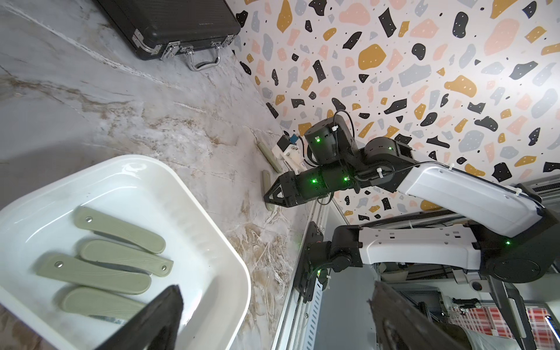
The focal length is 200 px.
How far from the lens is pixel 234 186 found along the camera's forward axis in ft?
1.352

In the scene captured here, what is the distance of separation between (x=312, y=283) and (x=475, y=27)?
65.8 centimetres

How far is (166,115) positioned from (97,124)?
0.327ft

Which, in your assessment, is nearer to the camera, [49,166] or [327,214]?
[49,166]

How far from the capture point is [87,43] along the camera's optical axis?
0.282 metres

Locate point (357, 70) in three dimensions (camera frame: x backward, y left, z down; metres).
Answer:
(-0.539, -0.221, -0.287)

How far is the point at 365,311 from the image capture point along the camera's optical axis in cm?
70.5

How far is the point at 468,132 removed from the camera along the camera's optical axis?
53.7 cm

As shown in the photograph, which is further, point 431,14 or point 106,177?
point 431,14

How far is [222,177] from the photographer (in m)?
0.395

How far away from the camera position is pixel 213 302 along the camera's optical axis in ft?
0.967

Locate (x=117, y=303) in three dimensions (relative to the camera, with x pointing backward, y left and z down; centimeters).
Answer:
(-21.5, 17.5, 12.4)

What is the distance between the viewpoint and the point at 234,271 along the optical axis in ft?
0.973

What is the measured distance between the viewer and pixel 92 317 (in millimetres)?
203

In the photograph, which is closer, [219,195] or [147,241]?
[147,241]

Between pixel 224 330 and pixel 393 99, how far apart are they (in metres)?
0.634

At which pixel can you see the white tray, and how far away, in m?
(187, 194), 0.259 m

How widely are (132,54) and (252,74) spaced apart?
14.44 inches
